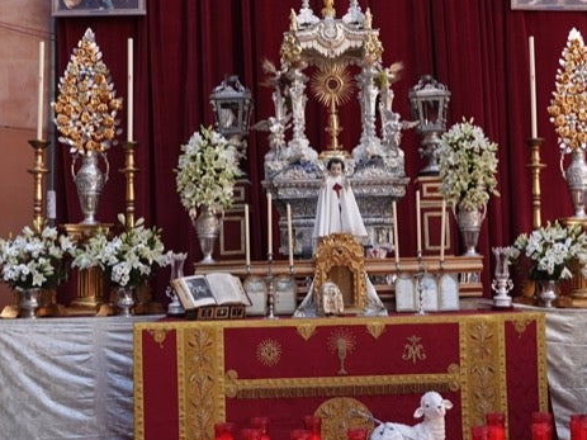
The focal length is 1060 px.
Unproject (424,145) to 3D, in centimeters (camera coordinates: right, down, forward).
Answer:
(107, -61, 858)

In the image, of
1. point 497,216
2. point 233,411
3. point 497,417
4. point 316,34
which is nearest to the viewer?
point 497,417

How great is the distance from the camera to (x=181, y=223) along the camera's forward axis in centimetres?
1000

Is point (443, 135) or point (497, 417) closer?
point (497, 417)

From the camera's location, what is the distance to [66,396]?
24.4ft

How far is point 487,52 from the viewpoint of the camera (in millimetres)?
10188

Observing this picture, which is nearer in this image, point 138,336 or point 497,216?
point 138,336

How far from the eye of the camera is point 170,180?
10.1 m

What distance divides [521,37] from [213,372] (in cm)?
518

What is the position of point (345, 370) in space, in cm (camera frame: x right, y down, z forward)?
(33, 95, 673)

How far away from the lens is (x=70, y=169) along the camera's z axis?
1021cm

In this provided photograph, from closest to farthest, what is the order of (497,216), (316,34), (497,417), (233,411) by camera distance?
(497,417)
(233,411)
(316,34)
(497,216)

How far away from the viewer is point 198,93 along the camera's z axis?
33.2 feet

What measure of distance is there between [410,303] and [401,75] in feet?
10.9

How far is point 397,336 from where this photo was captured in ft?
22.2

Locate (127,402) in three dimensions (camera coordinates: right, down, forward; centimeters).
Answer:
(-115, 126, 746)

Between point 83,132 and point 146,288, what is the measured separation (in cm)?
139

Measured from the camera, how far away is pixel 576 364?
736 cm

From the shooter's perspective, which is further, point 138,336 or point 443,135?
point 443,135

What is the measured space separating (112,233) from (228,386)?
2.88m

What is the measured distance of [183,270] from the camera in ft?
31.8

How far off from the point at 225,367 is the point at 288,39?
268 centimetres

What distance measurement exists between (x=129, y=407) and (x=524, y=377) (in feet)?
8.92
